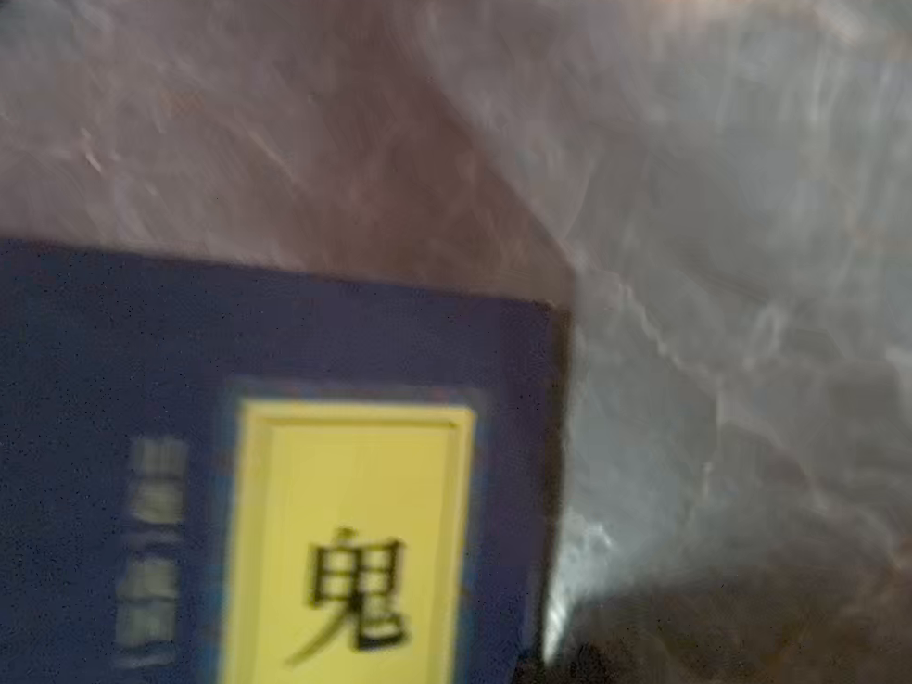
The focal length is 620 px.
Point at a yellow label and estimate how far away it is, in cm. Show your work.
Position in the image: (347, 538)
Endpoints: (222, 647), (452, 664)
Size in the image = sqrt((452 - 222)^2 + (664 - 647)^2) = 231 px
Real size ≈ 2.9 cm
Distance = focal length * real size / size in the image = 620 * 2.9 / 231 = 7.8 cm
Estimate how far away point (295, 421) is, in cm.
7.3
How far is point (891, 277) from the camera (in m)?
0.084
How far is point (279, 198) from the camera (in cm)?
12.7
